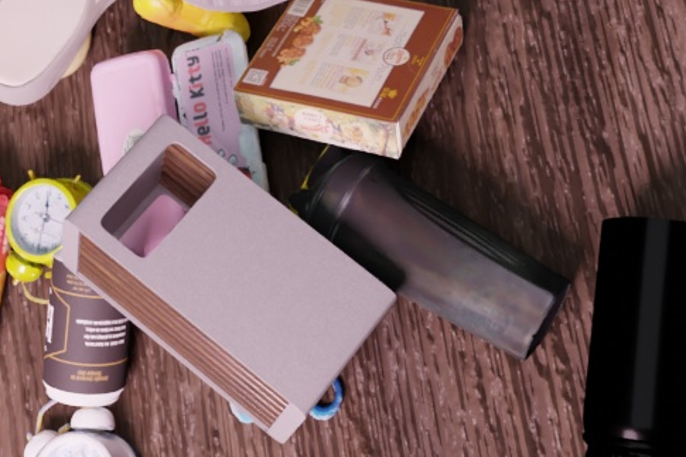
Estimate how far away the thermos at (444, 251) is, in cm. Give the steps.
Edges: (309, 173), (548, 329)
True span across the line of sight ≈ 22.3 cm
Span in pixels = √((548 − 309)² + (329 − 173)²) = 285 px
Focal length ≈ 1300 px
Distance from the camera = focal length × true span / span in pixels = 1300 × 22.3 / 285 = 101.7 cm
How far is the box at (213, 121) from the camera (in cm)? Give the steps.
Edges: (109, 59), (152, 250)
True span across the line of sight ≈ 17.0 cm
Span in pixels = √((152 − 109)² + (250 − 59)²) = 196 px
Distance from the camera = focal length × true span / span in pixels = 1300 × 17.0 / 196 = 112.8 cm
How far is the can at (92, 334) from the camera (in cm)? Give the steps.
Edges: (63, 264), (51, 399)
True span across the line of sight ≈ 11.6 cm
Span in pixels = √((63 − 51)² + (399 − 264)²) = 136 px
Distance from the camera = focal length × true span / span in pixels = 1300 × 11.6 / 136 = 110.9 cm
